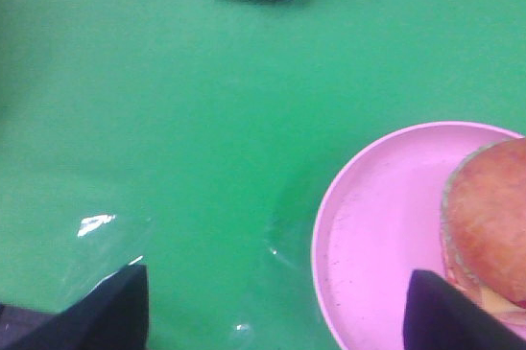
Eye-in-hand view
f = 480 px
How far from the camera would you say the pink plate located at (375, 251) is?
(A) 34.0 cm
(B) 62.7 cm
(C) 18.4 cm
A
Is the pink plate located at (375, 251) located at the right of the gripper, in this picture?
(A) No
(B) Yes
B
